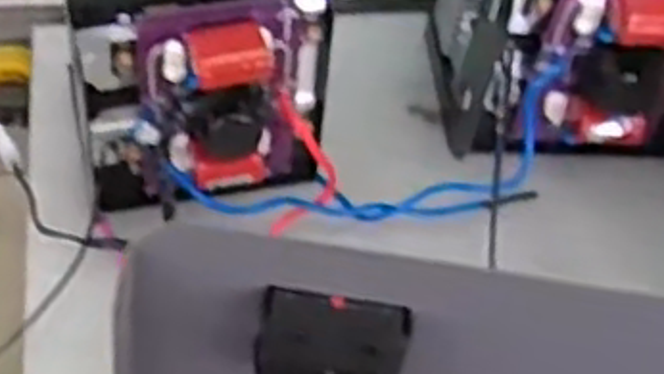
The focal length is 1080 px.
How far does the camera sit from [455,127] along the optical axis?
1.725 feet

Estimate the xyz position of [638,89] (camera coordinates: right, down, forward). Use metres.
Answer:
(0.126, -0.041, 0.475)

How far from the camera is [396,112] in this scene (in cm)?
54.1

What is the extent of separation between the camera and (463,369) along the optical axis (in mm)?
241

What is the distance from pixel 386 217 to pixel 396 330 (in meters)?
0.250

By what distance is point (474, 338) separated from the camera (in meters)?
0.237

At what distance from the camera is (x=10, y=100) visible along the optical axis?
0.547 m

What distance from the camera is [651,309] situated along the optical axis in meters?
0.227

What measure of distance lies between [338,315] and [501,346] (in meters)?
0.037

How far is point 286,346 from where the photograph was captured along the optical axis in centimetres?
21.9

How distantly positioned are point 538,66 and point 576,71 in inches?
0.70

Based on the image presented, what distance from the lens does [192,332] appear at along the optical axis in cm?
24.4

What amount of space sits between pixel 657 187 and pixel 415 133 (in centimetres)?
11.1

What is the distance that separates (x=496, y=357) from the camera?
239 millimetres

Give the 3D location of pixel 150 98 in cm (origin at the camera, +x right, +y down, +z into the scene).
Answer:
(-7.2, -3.5, 42.4)

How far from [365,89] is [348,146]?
0.042m

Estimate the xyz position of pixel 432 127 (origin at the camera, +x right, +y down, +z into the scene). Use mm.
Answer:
(48, -29, 537)
